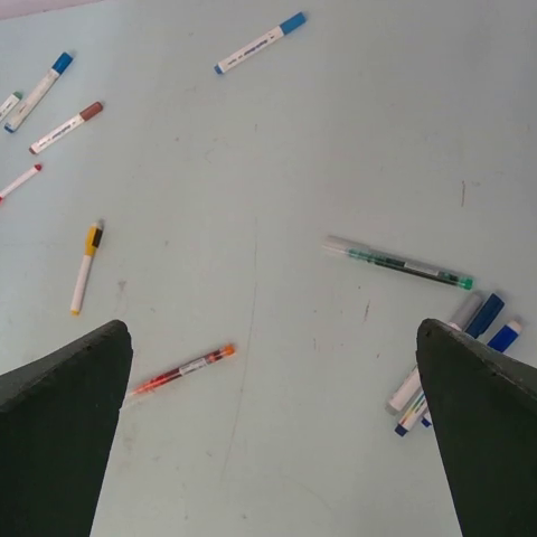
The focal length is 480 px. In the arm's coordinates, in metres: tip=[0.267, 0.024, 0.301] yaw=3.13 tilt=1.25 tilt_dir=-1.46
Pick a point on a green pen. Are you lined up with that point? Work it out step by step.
Green pen: at (345, 246)
Going straight down, the gripper lands at: (403, 399)
Offset right in the picture ≈ -0.041 m
Offset up in the picture ≈ 0.145 m
Picture right, in the arm's axes = (cos(yaw), sin(yaw)) = (cos(3.13), sin(3.13)) = (-1.000, 0.012)
Picture up, in the arm's axes = (-sin(yaw), cos(yaw)) = (-0.012, -1.000)
Move = offset right * picture right + offset up * picture up = -0.041 * (-1.000, 0.012) + 0.145 * (-0.012, -1.000) = (0.039, -0.145) m
Target = tip + move = (0.267, 0.024) + (0.039, -0.145) = (0.306, -0.121) m
Length of the move = sqrt(0.039^2 + (-0.145)^2) = 0.150 m
Lined up (within 0.02 m)? 0.150 >= 0.02, so no
